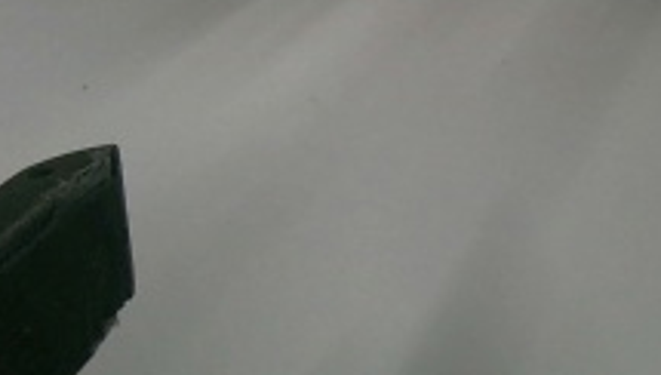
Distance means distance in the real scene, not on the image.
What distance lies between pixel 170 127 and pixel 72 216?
4.70 inches

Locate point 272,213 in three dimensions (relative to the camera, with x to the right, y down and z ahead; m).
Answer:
(-0.015, 0.007, 0.181)

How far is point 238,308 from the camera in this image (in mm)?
163

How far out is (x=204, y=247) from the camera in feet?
0.565

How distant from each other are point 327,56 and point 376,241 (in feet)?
0.237

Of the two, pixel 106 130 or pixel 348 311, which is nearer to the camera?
pixel 348 311

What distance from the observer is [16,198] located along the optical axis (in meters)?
0.077

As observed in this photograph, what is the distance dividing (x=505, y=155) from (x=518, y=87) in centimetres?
3.4

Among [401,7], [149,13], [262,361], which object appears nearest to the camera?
[262,361]

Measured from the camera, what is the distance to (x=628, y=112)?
0.740 ft

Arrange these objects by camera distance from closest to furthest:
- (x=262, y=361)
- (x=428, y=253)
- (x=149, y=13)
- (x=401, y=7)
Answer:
(x=262, y=361) → (x=428, y=253) → (x=149, y=13) → (x=401, y=7)

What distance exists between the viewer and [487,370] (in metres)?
0.161

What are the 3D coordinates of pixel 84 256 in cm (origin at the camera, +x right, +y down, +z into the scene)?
(-2.8, 0.8, 8.0)

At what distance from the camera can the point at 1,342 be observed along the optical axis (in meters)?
0.066

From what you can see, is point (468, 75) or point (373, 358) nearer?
point (373, 358)

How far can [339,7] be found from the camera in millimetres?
238

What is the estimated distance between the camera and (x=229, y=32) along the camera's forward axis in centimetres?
22.2

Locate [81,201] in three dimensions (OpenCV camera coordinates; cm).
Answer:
(-2.8, 0.1, 7.9)

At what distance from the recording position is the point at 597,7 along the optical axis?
0.262 metres

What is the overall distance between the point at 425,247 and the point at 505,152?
1.86 inches

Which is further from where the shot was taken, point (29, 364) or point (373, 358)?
point (373, 358)

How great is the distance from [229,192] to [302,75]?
52 mm

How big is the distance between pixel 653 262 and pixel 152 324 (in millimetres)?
136
